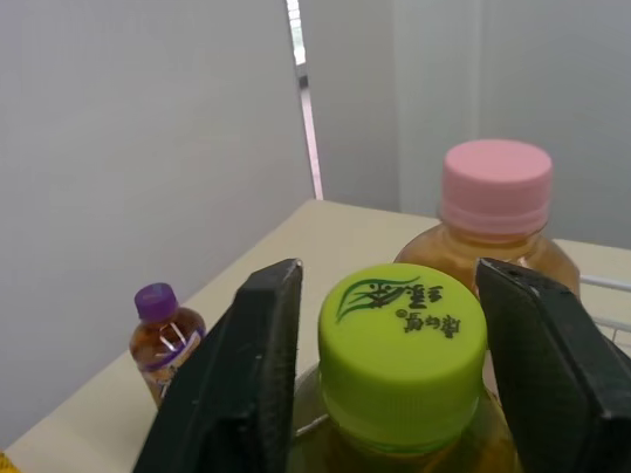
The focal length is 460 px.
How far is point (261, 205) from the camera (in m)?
0.810
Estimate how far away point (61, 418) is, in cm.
44.2
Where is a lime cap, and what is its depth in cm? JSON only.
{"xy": [402, 330], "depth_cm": 7.6}
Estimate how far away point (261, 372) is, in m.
0.061
